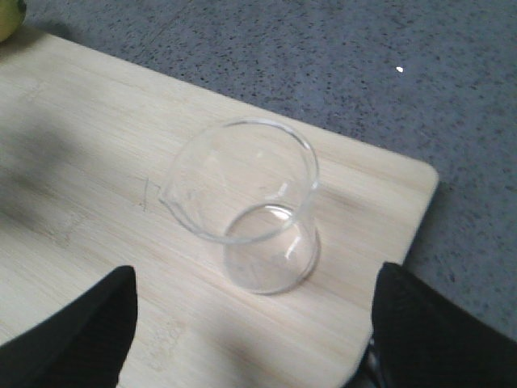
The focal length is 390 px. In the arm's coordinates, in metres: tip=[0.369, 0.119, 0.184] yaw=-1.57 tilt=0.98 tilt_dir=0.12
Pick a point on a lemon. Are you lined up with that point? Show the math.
Lemon: pixel (8, 18)
Where the gripper would land if it went straight down: (286, 334)
Error right in the picture ≈ -0.170 m
Error up in the picture ≈ 0.210 m
Picture right, in the arm's axes = (cos(yaw), sin(yaw)) = (cos(-1.57), sin(-1.57)) = (0.001, -1.000)
Picture up, in the arm's axes = (-sin(yaw), cos(yaw)) = (1.000, 0.001)
Move = error right * picture right + error up * picture up = -0.170 * (0.001, -1.000) + 0.210 * (1.000, 0.001) = (0.210, 0.170) m
Goal = tip + move = (0.369, 0.119) + (0.210, 0.170) = (0.579, 0.289) m
Distance to move = sqrt(0.210^2 + 0.170^2) = 0.270 m
Lined up (within 0.02 m)? 0.270 >= 0.02, so no
